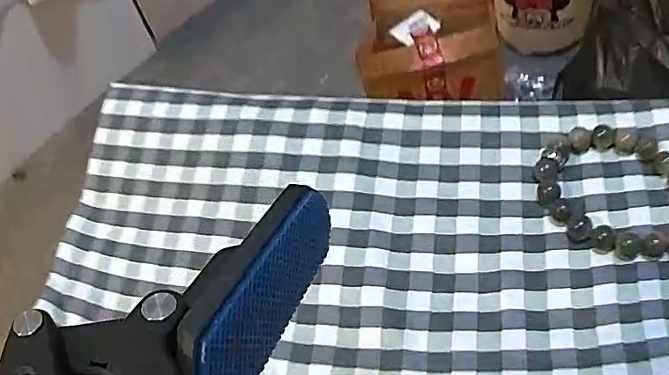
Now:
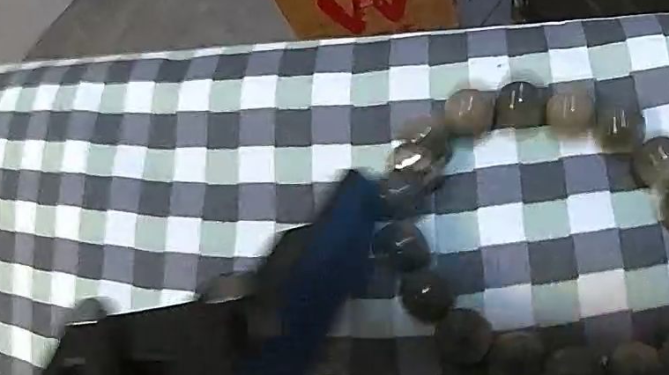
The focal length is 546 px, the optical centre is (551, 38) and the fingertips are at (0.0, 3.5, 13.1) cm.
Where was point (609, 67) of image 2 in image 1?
[643, 122]
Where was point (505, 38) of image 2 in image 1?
[593, 106]
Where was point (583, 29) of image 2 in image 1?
[630, 104]
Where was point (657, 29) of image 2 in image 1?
[666, 105]
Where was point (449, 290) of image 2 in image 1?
[571, 212]
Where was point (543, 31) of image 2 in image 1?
[611, 104]
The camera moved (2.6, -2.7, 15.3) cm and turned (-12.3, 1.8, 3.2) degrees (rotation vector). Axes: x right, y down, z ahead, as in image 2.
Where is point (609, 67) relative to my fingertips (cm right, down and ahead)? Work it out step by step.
Match in image 1: (643, 122)
Lens distortion: small
With the camera's turn undone = (643, 122) rotated by (12.3, -1.8, -3.2) degrees = (626, -1)
Parallax in y = -1 - 67 = -68 px
Pixels from centre = -1 - 38 = -39 px
Depth = (focal length · move down - pixels from centre · move ahead) / parallax = (546 · (-2.7) - (-39) · 15.3) / (-68) = (-1474.2 - (-596.7)) / (-68) = -877.5 / (-68) = 12.9 cm
Right of the camera = (x - centre x) · depth / focal length = (609 - 551) · 12.9 / 546 = 1.4 cm
Down from the camera = (y - centre y) · depth / focal length = (67 - 38) · 12.9 / 546 = 0.7 cm
From the fingertips = (right, down, depth) - fingertips = (1.4, 0.7, 12.9) - (0.0, 3.5, 13.1) = (1.4, -2.8, -0.2) cm
Between the fingers? no
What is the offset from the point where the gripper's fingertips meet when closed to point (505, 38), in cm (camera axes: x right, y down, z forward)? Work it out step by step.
Match in image 1: (593, 106)
Lens distortion: small
With the camera's turn undone = (593, 106) rotated by (12.3, -1.8, -3.2) degrees = (576, -14)
Parallax in x = 576 - 505 = 71 px
Pixels from centre = 576 - 551 = 25 px
Depth = (focal length · move right - pixels from centre · move ahead) / parallax = (546 · 2.6 - 25 · 15.3) / 71 = (1419.6 - 382.5) / 71 = 1037.1 / 71 = 14.6 cm
Right of the camera = (x - centre x) · depth / focal length = (505 - 551) · 14.6 / 546 = -1.2 cm
Down from the camera = (y - centre y) · depth / focal length = (38 - 38) · 14.6 / 546 = 0.0 cm
From the fingertips = (right, down, depth) - fingertips = (-1.2, 0.0, 14.6) - (0.0, 3.5, 13.1) = (-1.2, -3.5, 1.5) cm
Between the fingers? no
